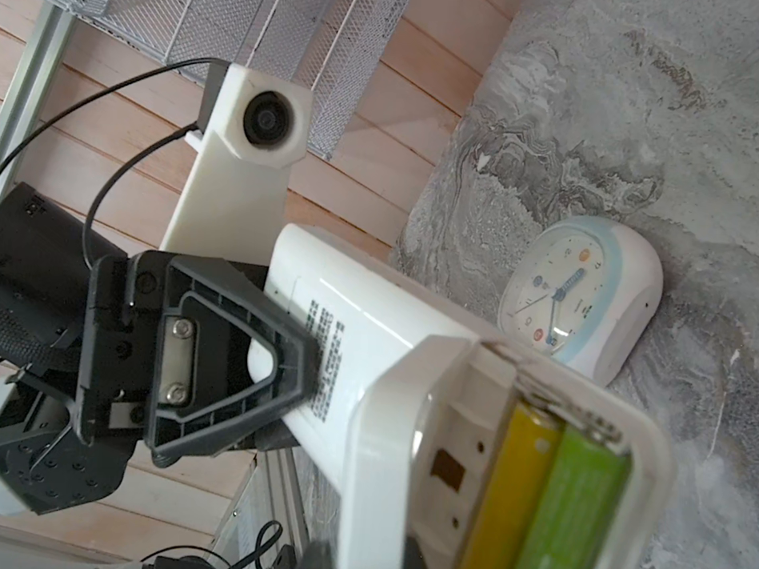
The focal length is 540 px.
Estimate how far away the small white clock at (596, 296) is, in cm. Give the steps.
Physical span ≈ 8.9 cm
Edges: (524, 256), (647, 324)
Span in the image = √((647 - 524)² + (324 - 256)²) = 141 px
Depth = focal length · physical span / span in the image = 540 · 8.9 / 141 = 34.1 cm
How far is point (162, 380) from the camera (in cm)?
18.8
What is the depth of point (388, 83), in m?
0.677
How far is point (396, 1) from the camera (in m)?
0.538
